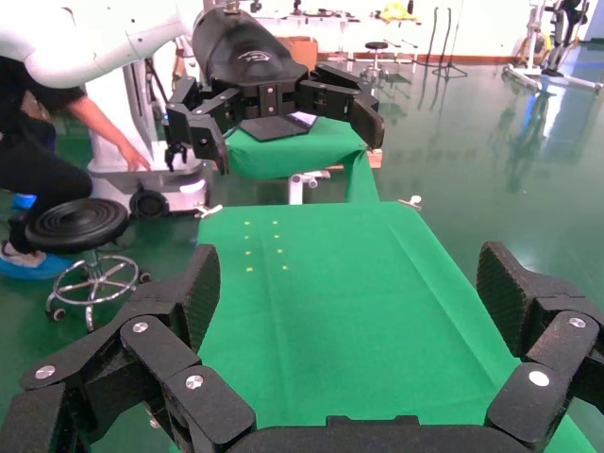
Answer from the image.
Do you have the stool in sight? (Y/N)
Y.
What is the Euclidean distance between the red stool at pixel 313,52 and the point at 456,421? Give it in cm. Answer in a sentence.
I don't see any red stool in this image.
